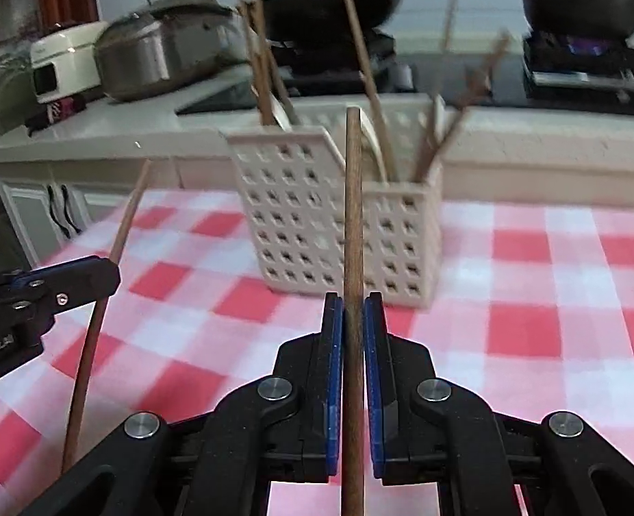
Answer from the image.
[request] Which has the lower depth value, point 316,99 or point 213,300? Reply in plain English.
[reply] Point 213,300 is closer to the camera.
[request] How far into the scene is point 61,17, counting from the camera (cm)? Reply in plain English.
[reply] Close to 110.1 centimeters.
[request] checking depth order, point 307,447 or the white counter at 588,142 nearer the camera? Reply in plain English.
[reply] It's point 307,447.
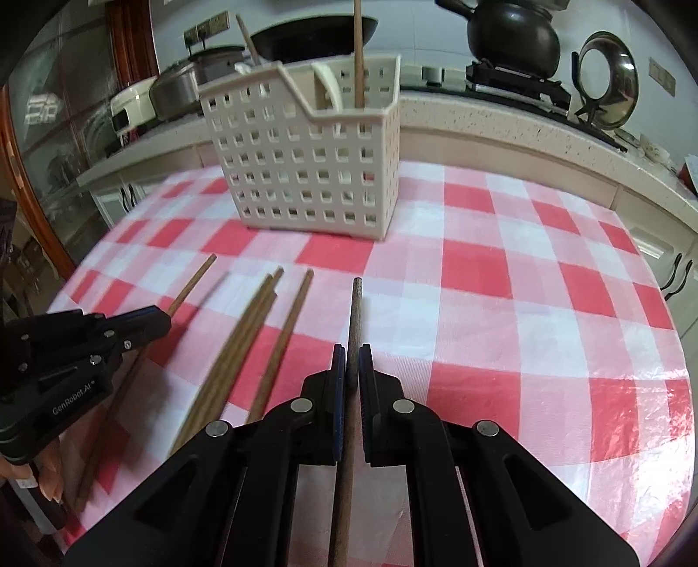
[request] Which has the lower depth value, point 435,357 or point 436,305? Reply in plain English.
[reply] Point 435,357 is closer to the camera.
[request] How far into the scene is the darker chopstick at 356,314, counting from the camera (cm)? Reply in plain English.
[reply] Close to 15.2 centimeters.
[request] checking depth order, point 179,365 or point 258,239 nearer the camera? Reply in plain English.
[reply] It's point 179,365.
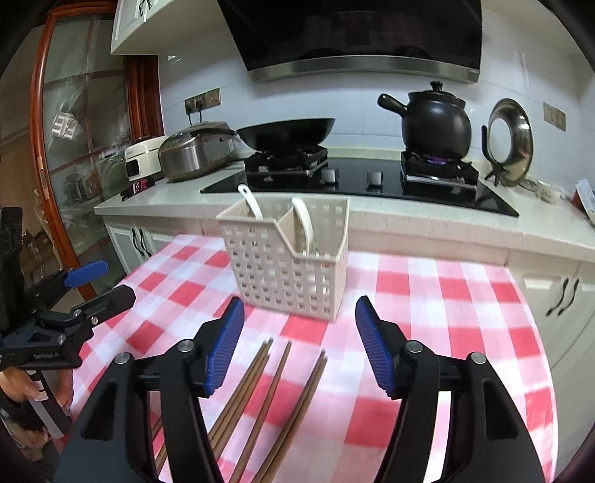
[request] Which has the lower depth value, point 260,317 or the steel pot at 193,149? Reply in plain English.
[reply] Point 260,317 is closer to the camera.
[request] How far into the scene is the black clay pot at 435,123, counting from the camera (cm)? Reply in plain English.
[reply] Close to 43.4 centimeters.
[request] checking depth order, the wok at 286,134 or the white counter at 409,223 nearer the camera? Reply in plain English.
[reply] It's the white counter.
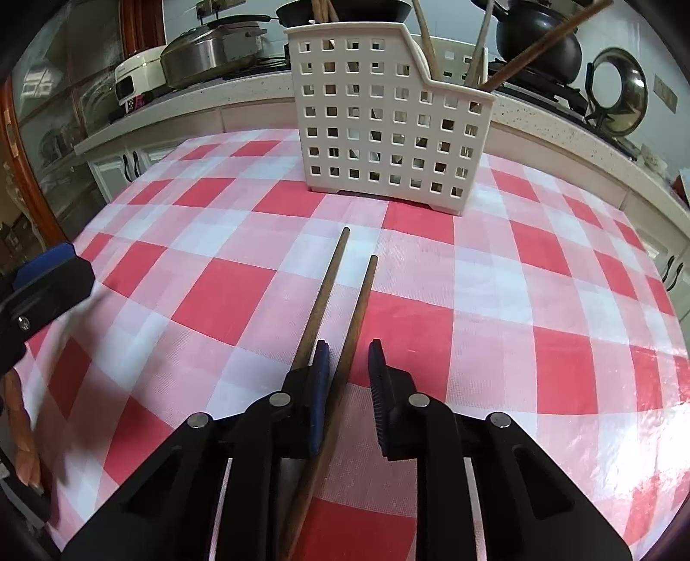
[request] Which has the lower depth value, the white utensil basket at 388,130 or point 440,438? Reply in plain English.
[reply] Point 440,438 is closer to the camera.
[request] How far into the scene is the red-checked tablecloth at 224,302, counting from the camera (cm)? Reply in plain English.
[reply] Close to 15.3 centimeters.
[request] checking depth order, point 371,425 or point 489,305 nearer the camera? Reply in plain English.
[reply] It's point 371,425.
